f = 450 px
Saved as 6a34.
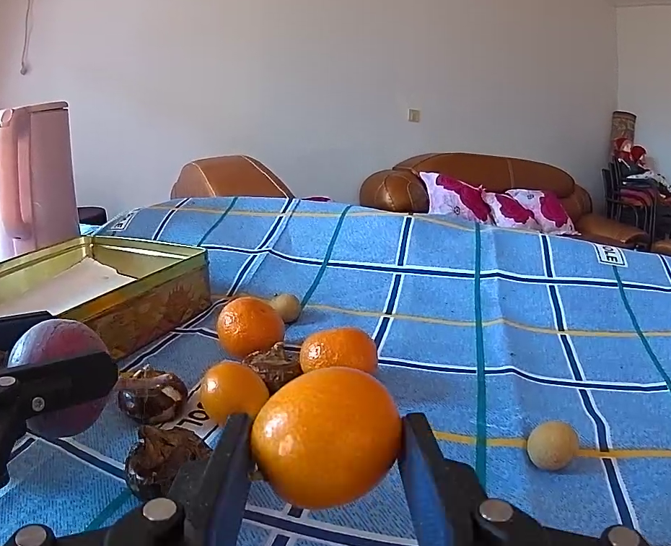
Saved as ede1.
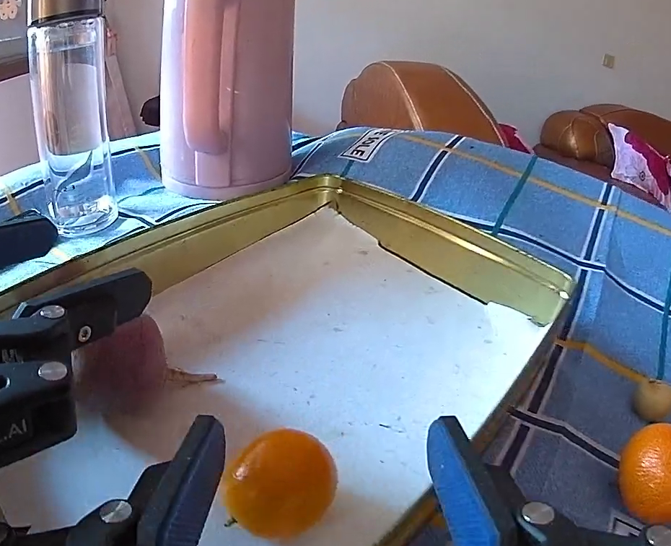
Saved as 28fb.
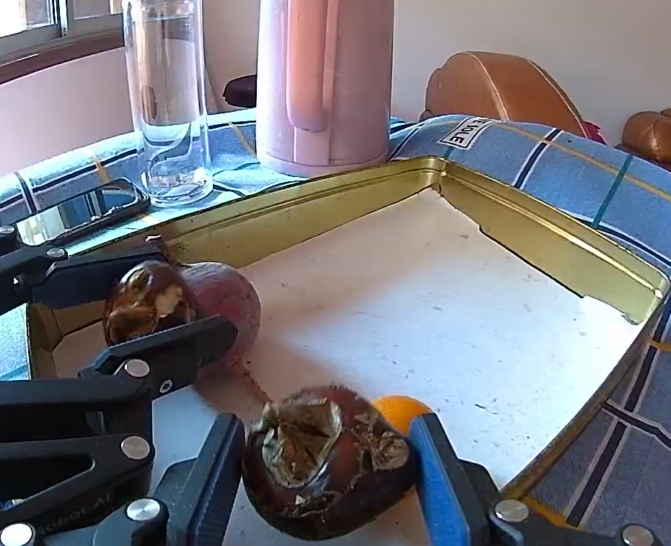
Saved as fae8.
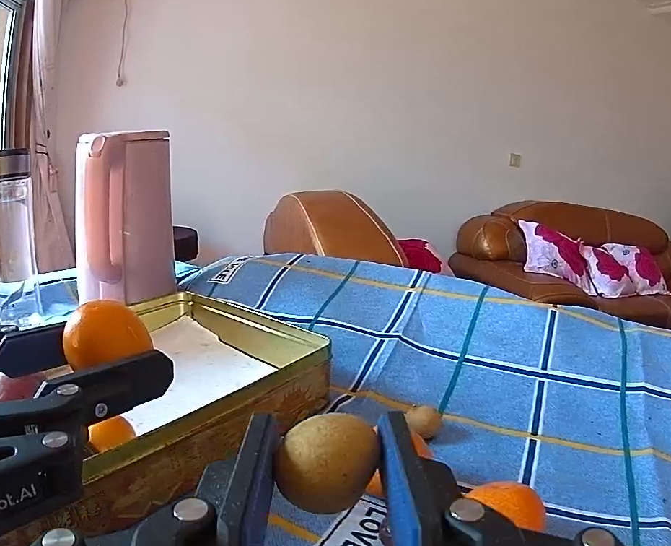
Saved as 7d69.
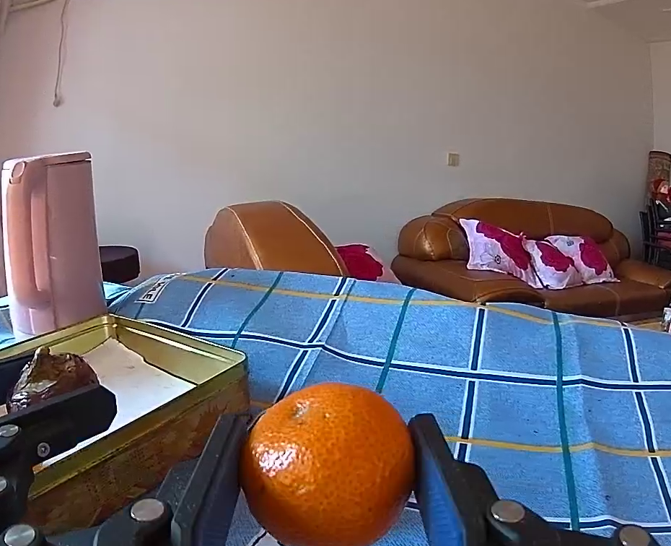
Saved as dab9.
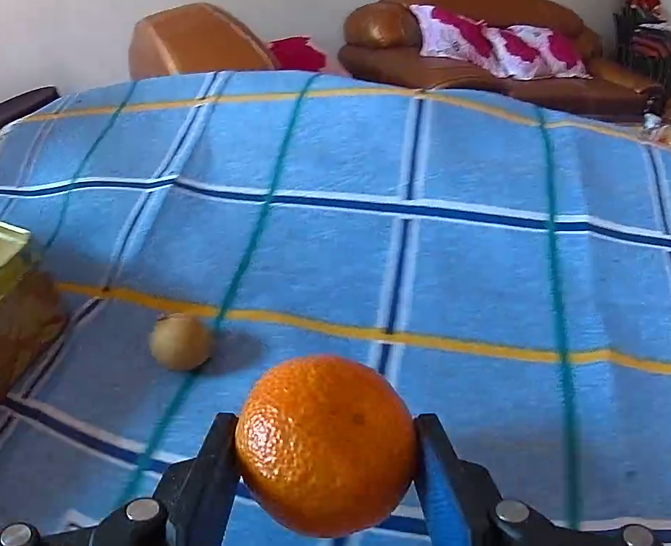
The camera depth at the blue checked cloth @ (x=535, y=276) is 8.0 inches.
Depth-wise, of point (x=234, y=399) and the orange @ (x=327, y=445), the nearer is the orange @ (x=327, y=445).
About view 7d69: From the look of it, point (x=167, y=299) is 19.9 inches from the camera.
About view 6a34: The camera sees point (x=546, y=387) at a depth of 10.5 inches.
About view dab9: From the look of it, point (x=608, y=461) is 5.2 inches from the camera.
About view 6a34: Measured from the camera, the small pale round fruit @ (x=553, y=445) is 7.4 inches away.
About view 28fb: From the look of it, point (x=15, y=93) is 40.7 inches from the camera.
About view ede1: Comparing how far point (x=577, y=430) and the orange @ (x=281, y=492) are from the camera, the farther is point (x=577, y=430).
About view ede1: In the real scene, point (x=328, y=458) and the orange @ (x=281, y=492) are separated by 0.8 inches, point to point.
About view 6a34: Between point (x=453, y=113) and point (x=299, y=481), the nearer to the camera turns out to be point (x=299, y=481).
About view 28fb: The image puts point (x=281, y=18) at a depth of 13.4 inches.
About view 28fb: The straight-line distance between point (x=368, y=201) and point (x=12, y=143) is 53.3 inches.
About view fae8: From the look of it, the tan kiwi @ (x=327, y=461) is 3.9 inches from the camera.
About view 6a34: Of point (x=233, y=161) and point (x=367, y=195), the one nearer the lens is point (x=233, y=161).
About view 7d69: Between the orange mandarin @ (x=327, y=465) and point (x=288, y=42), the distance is 108.9 inches.
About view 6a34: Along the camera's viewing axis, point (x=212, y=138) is 98.8 inches out.
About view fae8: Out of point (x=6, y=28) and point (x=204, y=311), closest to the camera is point (x=204, y=311).
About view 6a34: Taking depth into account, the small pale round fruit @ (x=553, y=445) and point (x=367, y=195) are 107.4 inches apart.
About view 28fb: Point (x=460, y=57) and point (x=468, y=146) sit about 50.2 inches from each other.
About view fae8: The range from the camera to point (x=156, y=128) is 92.5 inches.
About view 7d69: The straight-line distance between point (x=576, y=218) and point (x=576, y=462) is 127.8 inches.
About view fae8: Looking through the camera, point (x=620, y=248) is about 98.4 inches away.
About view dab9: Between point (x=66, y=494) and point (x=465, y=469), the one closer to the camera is point (x=465, y=469).
